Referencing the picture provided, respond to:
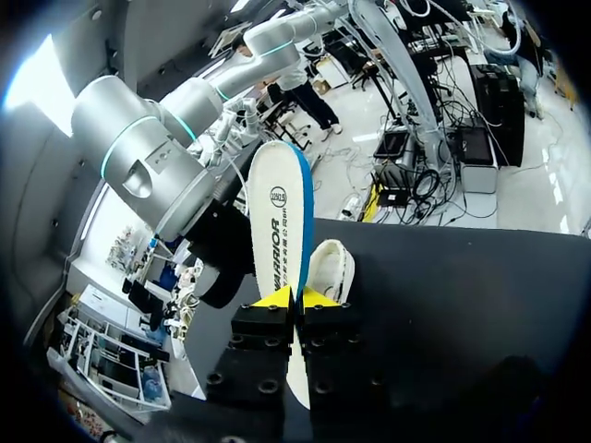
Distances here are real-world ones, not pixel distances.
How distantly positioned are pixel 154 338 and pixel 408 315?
13.459 ft

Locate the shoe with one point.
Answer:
(331, 269)

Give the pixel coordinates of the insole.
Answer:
[282,216]

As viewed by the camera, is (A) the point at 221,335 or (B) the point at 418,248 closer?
(B) the point at 418,248

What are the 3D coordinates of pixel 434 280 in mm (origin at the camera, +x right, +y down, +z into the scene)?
(222, 102, 247)

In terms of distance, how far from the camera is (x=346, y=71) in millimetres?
2676

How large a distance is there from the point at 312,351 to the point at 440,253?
0.308 m

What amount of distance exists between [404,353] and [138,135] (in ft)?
1.458

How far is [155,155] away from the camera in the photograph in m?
0.148

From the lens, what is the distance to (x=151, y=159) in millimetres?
144

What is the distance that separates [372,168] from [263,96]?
3939 millimetres

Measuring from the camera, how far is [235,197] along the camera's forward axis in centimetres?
135.8

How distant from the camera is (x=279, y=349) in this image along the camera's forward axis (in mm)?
66

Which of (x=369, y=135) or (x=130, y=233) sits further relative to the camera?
(x=130, y=233)

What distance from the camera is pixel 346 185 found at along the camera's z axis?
1.689 m

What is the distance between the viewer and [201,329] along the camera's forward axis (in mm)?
589

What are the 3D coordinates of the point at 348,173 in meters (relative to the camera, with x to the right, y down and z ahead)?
(0.479, -0.408, 1.759)

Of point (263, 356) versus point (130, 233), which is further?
point (130, 233)

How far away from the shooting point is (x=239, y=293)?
55.9cm
